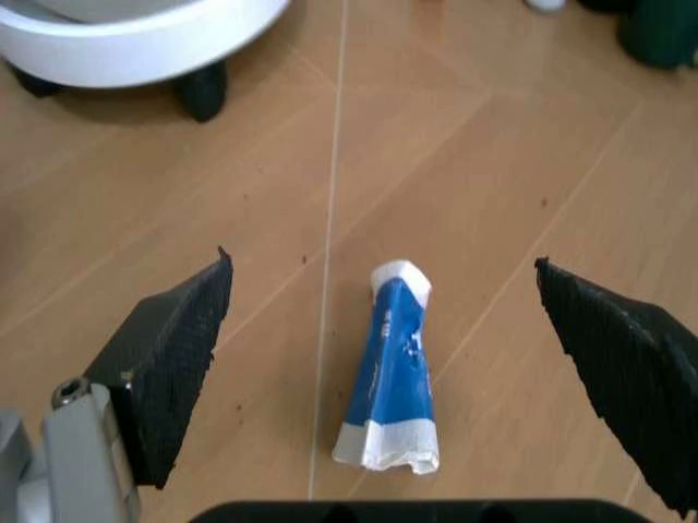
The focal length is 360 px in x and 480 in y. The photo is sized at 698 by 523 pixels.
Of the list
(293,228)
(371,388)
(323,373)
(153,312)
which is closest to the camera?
(153,312)

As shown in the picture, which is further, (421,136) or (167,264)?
(421,136)

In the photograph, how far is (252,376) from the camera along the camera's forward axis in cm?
30.4

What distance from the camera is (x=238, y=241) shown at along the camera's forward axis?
1.200 ft

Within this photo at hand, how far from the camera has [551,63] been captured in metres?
0.50

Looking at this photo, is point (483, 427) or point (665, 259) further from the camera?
point (665, 259)

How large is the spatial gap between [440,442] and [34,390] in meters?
0.34

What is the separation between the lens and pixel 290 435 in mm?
284

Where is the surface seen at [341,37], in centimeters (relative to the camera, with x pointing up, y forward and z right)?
(25.6, 52.9, -0.5)

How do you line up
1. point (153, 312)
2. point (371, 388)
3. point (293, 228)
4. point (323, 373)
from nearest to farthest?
point (153, 312) < point (371, 388) < point (323, 373) < point (293, 228)

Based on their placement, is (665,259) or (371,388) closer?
(371,388)

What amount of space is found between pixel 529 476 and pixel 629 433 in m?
0.22

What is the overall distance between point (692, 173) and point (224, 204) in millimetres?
544

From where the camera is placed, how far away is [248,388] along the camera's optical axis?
30.0 cm

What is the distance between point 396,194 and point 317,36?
26.2cm

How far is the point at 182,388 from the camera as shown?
0.284 ft

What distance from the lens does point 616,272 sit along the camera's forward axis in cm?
35.1

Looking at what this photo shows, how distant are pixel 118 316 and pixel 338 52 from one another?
0.38 meters

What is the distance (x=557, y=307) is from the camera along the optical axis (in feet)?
0.36

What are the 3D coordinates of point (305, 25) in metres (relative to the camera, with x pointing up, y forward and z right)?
(0.278, 0.545, -0.061)

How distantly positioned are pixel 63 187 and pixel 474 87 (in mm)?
518

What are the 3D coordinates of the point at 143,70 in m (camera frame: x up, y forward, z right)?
(0.154, 0.370, -0.213)

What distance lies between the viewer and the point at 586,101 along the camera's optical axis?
466 mm
